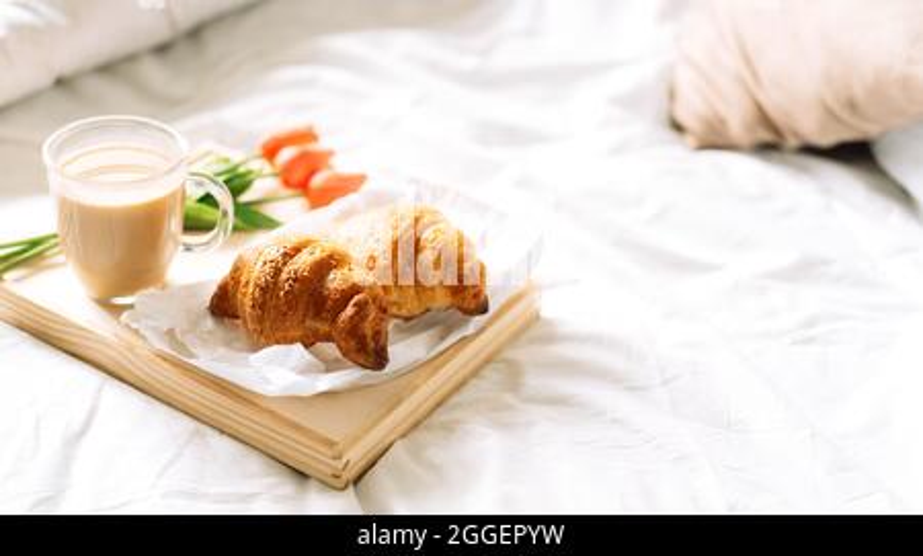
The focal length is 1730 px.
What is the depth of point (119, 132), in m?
1.199
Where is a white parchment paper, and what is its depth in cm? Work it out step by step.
Position in the image: (325, 362)
Edge pixels: (161, 349), (538, 239)
Span in the image = √((538 − 161)² + (349 − 239)²) = 393 px
True span ≈ 26.3 cm
Distance from the camera = focal length × true span / span in the image = 1730 × 26.3 / 393 = 115.8 cm
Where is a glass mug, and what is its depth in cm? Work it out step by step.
Position in the image: (126, 202)
Edge pixels: (97, 117), (154, 286)
Span in the image = √((154 − 97)² + (286 − 117)²) = 178 px
True span ≈ 12.1 cm
Distance from the camera = focal length × true span / span in the image = 1730 × 12.1 / 178 = 117.6 cm
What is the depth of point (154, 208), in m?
1.168
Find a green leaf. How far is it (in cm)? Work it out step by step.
Position in the image: (241, 218)
Edge pixels: (185, 216), (279, 222)
Span in the image = √((279 − 185)² + (222 − 216)²) = 94 px
True span ≈ 6.9 cm
Distance from the camera = focal length × true span / span in the image = 1730 × 6.9 / 94 = 127.0 cm
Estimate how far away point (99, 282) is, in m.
1.182
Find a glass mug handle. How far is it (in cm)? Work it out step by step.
Position in the image: (222, 212)
Edge pixels: (210, 177), (210, 249)
Span in the image = 249 − 177 = 72 px
True span ≈ 5.0 cm
Distance from the camera = focal length × true span / span in the image = 1730 × 5.0 / 72 = 120.1 cm
